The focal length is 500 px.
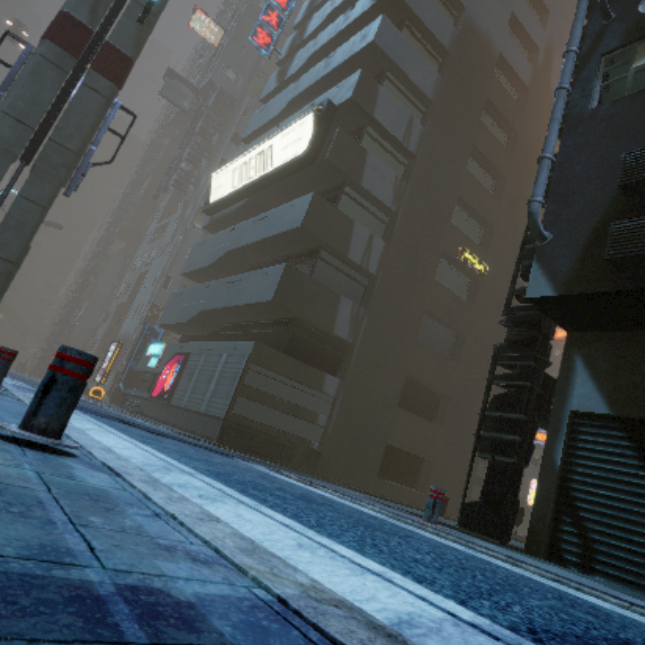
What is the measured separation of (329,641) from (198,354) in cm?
1997

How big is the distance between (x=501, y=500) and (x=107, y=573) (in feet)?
28.8

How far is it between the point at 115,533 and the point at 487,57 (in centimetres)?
2888

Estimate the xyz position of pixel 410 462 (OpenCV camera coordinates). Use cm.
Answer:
(397, 618, 2178)

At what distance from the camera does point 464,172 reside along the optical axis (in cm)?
2363

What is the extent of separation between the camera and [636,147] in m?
7.78

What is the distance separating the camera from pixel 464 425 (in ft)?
75.4

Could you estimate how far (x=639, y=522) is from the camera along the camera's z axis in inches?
274

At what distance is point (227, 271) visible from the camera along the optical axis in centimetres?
2485

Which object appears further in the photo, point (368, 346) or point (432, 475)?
point (432, 475)

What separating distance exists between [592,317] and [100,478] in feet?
26.1

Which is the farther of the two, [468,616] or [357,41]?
[357,41]

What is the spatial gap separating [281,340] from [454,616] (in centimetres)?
1688

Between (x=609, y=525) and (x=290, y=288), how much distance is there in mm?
12769

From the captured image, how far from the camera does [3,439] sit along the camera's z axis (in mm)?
3058

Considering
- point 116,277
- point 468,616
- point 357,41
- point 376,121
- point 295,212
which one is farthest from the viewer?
point 116,277

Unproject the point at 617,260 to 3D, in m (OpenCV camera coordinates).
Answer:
(4.34, -0.91, 6.95)

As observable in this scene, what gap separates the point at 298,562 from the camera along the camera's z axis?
7.26ft

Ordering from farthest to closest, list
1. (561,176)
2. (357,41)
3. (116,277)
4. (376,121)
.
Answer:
(116,277) → (357,41) → (376,121) → (561,176)

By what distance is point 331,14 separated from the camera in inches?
1083

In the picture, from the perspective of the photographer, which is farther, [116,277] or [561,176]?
[116,277]

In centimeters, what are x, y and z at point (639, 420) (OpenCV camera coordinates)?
(507, 156, 752)

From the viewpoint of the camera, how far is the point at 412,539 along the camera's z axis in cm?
475
